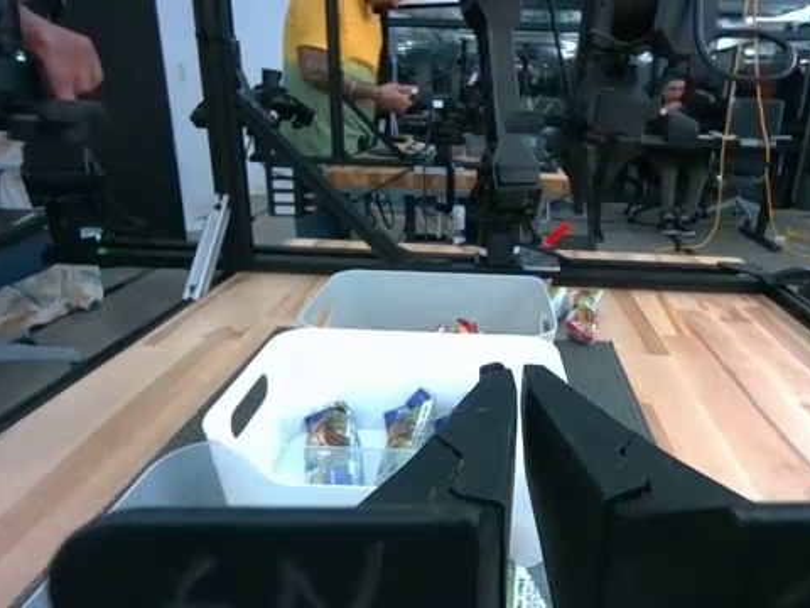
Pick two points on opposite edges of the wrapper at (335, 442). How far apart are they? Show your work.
True size ≈ 3.3 cm
Endpoints: (308, 444), (359, 442)
Size in the image = √((359 − 308)² + (444 − 442)²) = 51 px
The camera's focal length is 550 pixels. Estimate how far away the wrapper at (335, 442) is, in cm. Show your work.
Distance from the camera = focal length × true size ÷ size in the image = 550 × 3.3 ÷ 51 = 35.6 cm
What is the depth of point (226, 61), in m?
0.665
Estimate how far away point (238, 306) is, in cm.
63.9
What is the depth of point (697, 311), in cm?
67.6
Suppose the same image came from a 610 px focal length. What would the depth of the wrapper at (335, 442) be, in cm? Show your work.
Distance from the camera = focal length × true size ÷ size in the image = 610 × 3.3 ÷ 51 = 39.5 cm
